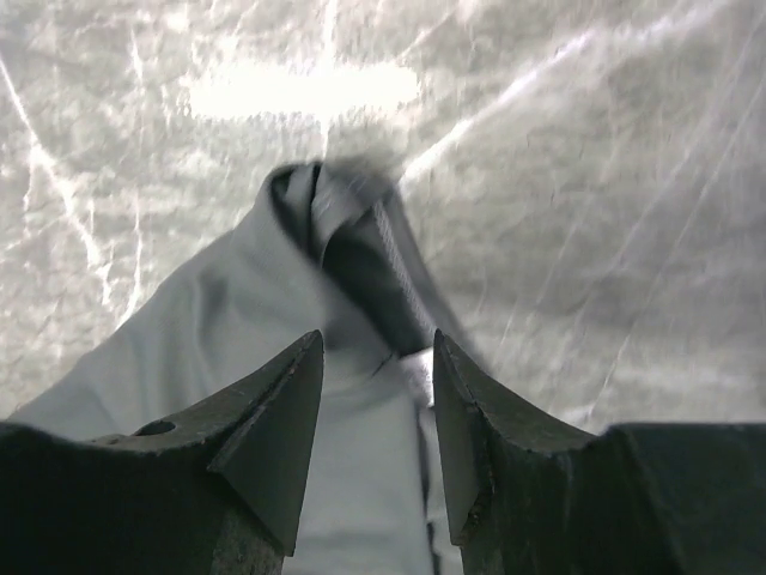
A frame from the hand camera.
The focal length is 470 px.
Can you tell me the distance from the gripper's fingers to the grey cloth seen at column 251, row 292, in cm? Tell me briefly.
5.7 centimetres away.
